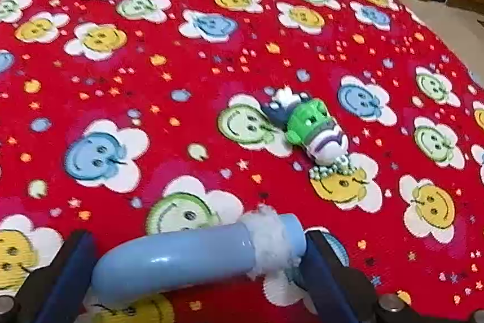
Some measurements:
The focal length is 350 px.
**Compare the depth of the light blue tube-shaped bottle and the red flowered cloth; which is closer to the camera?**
light blue tube-shaped bottle

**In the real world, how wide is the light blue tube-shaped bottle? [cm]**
1.7

